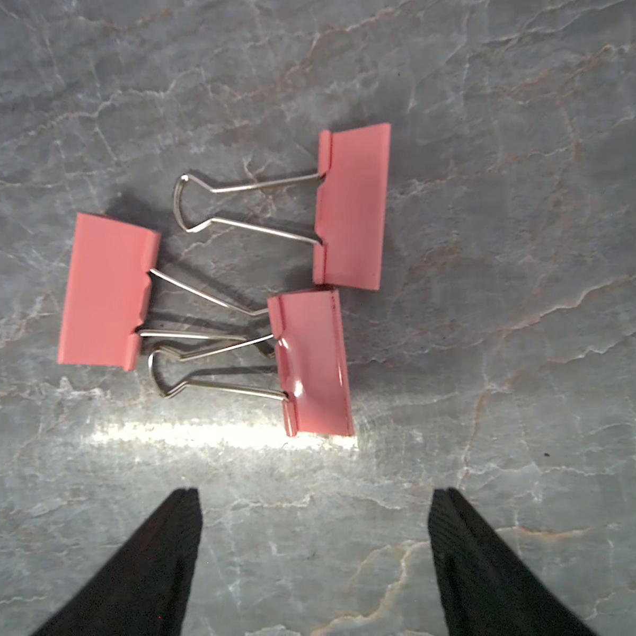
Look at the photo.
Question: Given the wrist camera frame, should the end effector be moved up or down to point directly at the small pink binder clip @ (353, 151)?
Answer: up

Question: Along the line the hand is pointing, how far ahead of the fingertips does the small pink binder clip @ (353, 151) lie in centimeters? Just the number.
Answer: 6.8

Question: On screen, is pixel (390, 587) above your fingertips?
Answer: no

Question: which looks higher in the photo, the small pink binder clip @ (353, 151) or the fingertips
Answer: the small pink binder clip @ (353, 151)

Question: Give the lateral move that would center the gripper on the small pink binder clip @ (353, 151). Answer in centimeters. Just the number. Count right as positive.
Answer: 1.3

